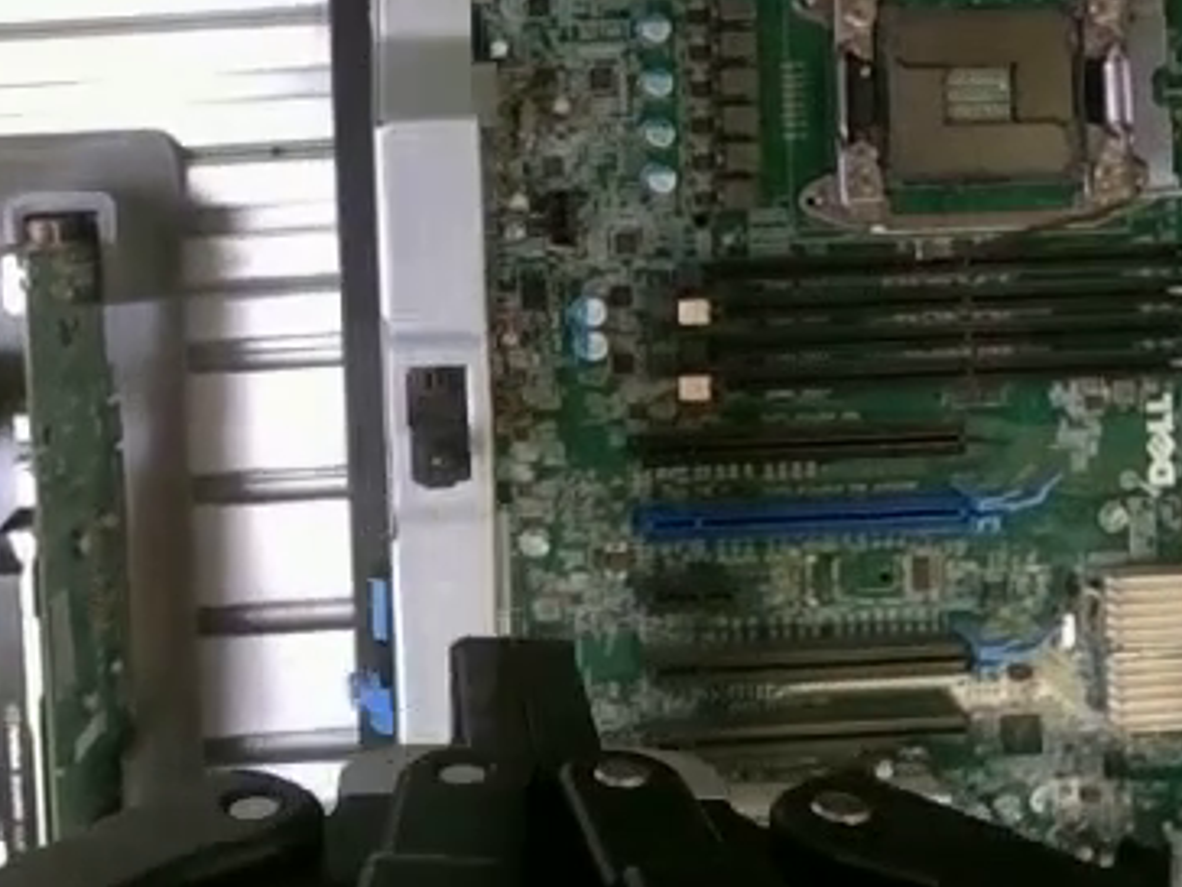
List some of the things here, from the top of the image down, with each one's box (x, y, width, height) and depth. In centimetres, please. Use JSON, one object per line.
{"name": "green circuit board", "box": [23, 218, 107, 617], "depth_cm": 32.6}
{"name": "blue plastic part", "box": [633, 481, 422, 62], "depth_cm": 35.5}
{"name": "blue plastic part", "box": [961, 627, 94, 46], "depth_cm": 35.7}
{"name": "blue plastic part", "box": [351, 673, 45, 65], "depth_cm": 24.5}

